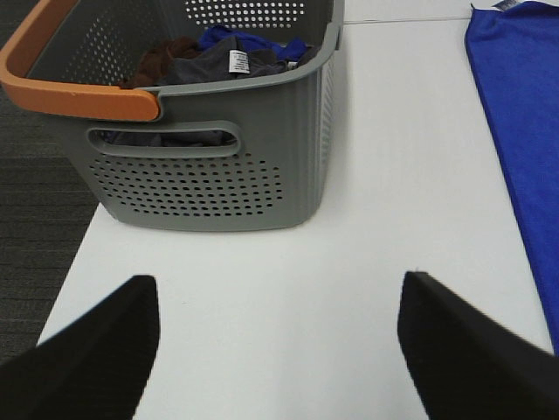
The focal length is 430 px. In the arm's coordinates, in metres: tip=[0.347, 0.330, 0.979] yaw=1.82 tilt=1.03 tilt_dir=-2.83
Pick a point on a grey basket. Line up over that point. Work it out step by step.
Grey basket: at (219, 175)
Spot straight below the gripper: below the image
Offset right in the image: about -0.062 m
Offset up in the image: about 0.187 m
Image right, in the arm's axes = (cos(yaw), sin(yaw)) = (cos(1.82), sin(1.82)) = (-0.247, 0.969)
Image up, in the arm's axes = (-sin(yaw), cos(yaw)) = (-0.969, -0.247)
Move = offset right * image right + offset up * image up = -0.062 * (-0.247, 0.969) + 0.187 * (-0.969, -0.247) = (-0.166, -0.106) m
Goal = tip + move = (0.347, 0.330) + (-0.166, -0.106) = (0.181, 0.224) m
Length of the move = sqrt((-0.166)^2 + (-0.106)^2) = 0.197 m
Already lined up (within 0.02 m)? 0.197 >= 0.02, so no
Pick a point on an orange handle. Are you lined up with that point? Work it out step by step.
Orange handle: at (71, 87)
Spot straight below the gripper: below the image
Offset right in the image: about -0.149 m
Offset up in the image: about 0.194 m
Image right, in the arm's axes = (cos(yaw), sin(yaw)) = (cos(1.82), sin(1.82)) = (-0.247, 0.969)
Image up, in the arm's axes = (-sin(yaw), cos(yaw)) = (-0.969, -0.247)
Move = offset right * image right + offset up * image up = -0.149 * (-0.247, 0.969) + 0.194 * (-0.969, -0.247) = (-0.151, -0.192) m
Goal = tip + move = (0.347, 0.330) + (-0.151, -0.192) = (0.196, 0.138) m
Length of the move = sqrt((-0.151)^2 + (-0.192)^2) = 0.244 m
Lined up (within 0.02 m)? 0.244 >= 0.02, so no
